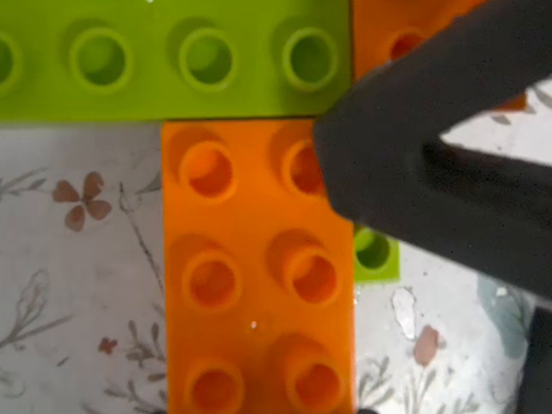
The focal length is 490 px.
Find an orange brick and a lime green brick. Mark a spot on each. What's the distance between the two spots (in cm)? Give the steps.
Orange brick: pixel (257, 244), depth: about 8.2 cm
Lime green brick: pixel (122, 13), depth: about 8.1 cm
Offset across the image: about 4.2 cm
Depth offset = 8.2 - 8.1 = 0.1 cm
Distance = sqrt(offset across the image^2 + depth offset^2) = sqrt(4.2^2 + 0.1^2) = 4.2 cm
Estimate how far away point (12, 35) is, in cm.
7.9
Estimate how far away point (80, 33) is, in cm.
7.9
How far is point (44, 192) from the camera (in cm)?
10.6
